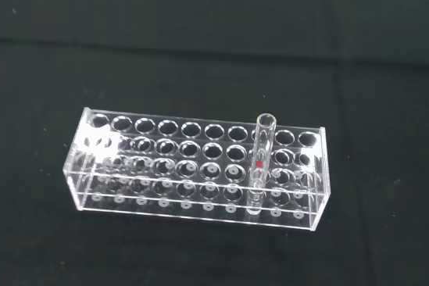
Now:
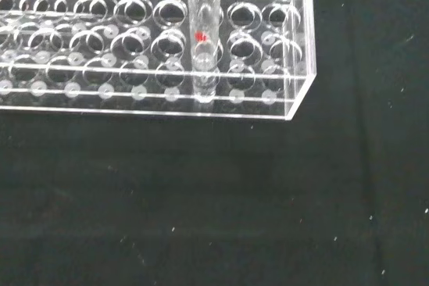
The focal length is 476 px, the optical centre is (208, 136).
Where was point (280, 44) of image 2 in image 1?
[306, 174]
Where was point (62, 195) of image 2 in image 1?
[153, 274]
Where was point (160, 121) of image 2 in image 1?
[221, 227]
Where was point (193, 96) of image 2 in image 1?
[246, 207]
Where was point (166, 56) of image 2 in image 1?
[230, 181]
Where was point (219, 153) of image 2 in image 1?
[263, 251]
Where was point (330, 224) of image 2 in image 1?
out of view
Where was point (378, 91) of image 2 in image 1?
[376, 216]
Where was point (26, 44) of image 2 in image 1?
[137, 171]
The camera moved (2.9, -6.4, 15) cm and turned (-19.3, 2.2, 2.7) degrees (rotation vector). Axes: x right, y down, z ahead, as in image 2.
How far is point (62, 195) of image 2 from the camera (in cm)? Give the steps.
Match in image 1: (153, 274)
Lens distortion: small
Without the rotation = (153, 274) rotated by (19.3, -2.2, -2.7) degrees = (139, 113)
Parallax in y = 113 - 195 = -82 px
Pixels from centre = 113 - 136 = -23 px
Depth = (focal length * move down - pixels from centre * move ahead) / parallax = (476 * (-6.4) - (-23) * 15) / (-82) = (-3046.4 - (-345)) / (-82) = -2701.4 / (-82) = 32.9 cm
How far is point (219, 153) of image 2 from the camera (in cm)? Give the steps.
Match in image 1: (263, 251)
Lens distortion: small
Without the rotation = (263, 251) rotated by (19.3, -2.2, -2.7) degrees = (245, 86)
Parallax in y = 86 - 153 = -67 px
Pixels from centre = 86 - 136 = -50 px
Depth = (focal length * move down - pixels from centre * move ahead) / parallax = (476 * (-6.4) - (-50) * 15) / (-67) = (-3046.4 - (-750)) / (-67) = -2296.4 / (-67) = 34.3 cm
